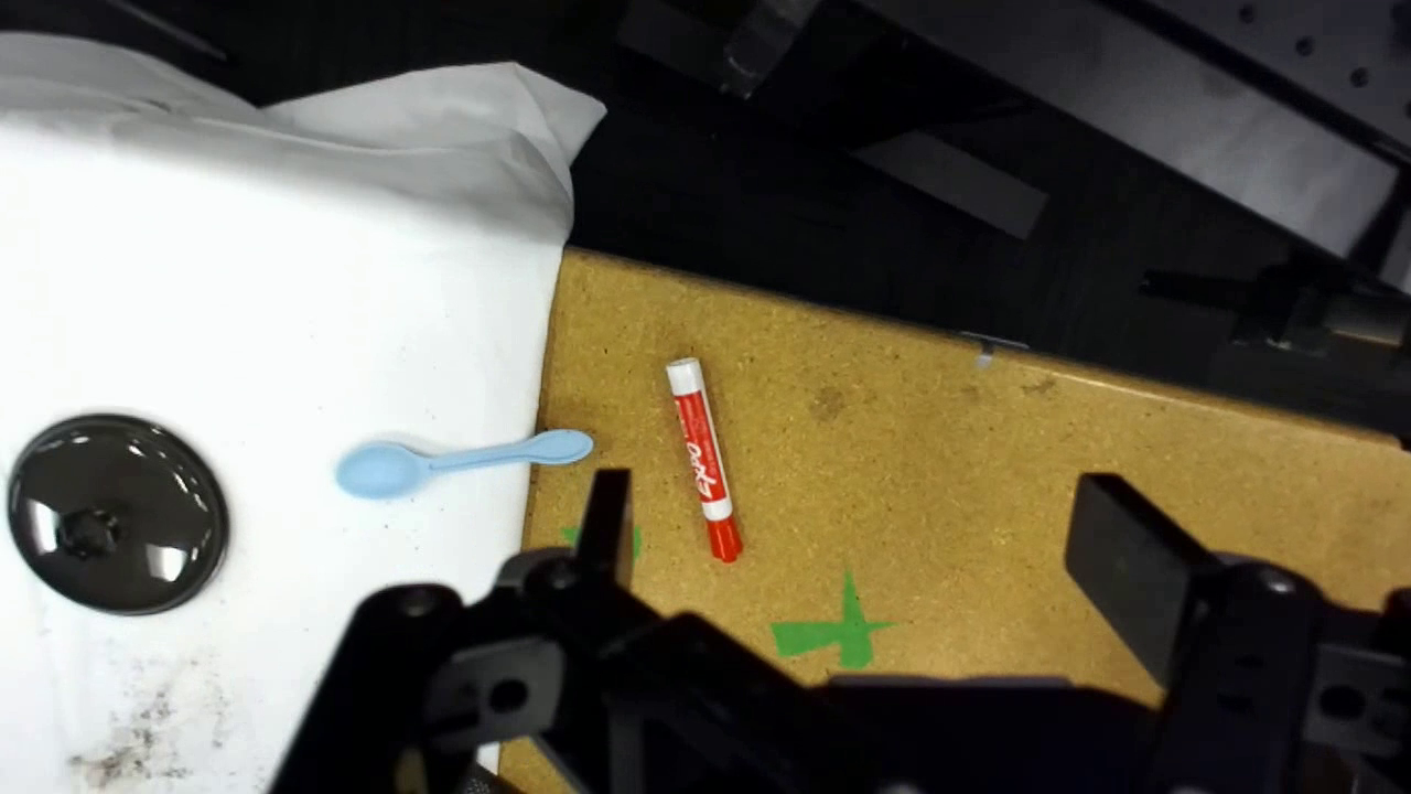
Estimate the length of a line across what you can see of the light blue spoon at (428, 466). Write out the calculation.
True size: about 14.0 cm
Edges: (335, 473), (584, 456)
Size in pixels = sqrt((584 - 335)^2 + (473 - 456)^2) = 250 px
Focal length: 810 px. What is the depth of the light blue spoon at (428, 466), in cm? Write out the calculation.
Distance = focal length * true size / size in pixels = 810 * 14.0 / 250 = 45.4 cm
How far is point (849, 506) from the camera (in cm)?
46.7
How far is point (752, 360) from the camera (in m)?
0.445
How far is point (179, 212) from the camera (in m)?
0.417
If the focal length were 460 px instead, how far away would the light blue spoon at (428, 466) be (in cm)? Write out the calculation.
Distance = focal length * true size / size in pixels = 460 * 14.0 / 250 = 25.8 cm
